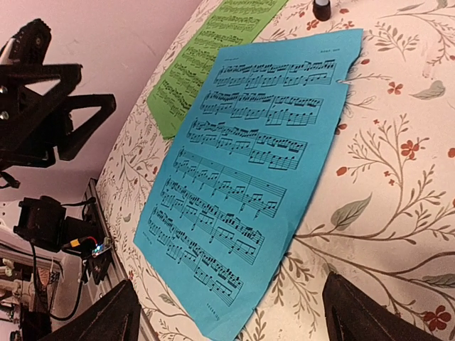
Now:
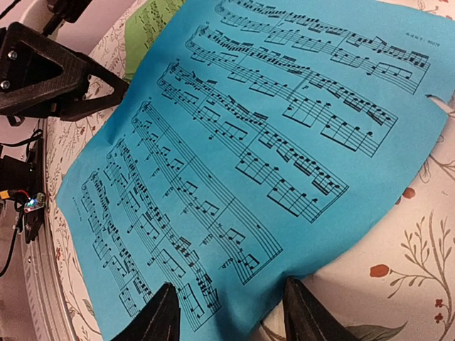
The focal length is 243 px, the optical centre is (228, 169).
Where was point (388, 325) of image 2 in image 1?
[361, 198]
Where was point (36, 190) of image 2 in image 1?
[101, 238]
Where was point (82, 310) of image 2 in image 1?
[159, 305]
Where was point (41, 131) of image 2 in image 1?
[94, 198]
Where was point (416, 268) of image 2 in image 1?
[362, 160]
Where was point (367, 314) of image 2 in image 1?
[345, 197]
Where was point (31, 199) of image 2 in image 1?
[98, 246]
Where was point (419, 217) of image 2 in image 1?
[353, 135]
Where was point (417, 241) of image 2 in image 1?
[357, 147]
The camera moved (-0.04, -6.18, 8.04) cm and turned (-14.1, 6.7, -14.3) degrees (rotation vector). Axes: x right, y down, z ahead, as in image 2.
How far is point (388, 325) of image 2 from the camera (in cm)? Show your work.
Same point in image 1: (361, 198)
Lens distortion: too large to triangulate
Depth ~ 7.0 cm
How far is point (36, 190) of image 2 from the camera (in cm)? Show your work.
Same point in image 1: (101, 238)
Lens distortion: too large to triangulate
Depth ~ 27.7 cm
